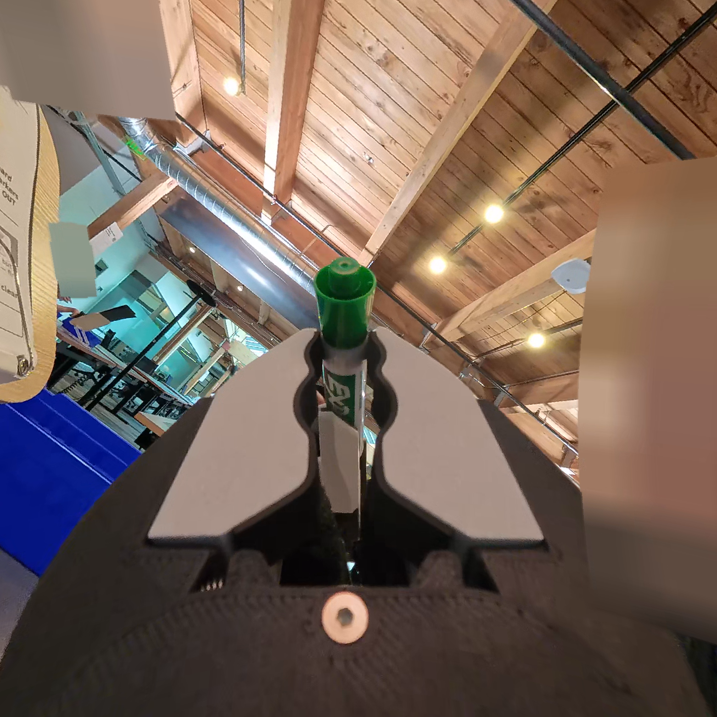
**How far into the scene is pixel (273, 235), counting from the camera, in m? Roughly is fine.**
roughly 4.08 m

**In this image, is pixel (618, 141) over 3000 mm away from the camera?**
no

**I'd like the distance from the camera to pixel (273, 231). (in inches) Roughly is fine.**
roughly 167 in

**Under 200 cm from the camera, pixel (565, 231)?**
no

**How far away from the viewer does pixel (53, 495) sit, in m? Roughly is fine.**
roughly 0.35 m

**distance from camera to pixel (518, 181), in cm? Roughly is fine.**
roughly 256 cm

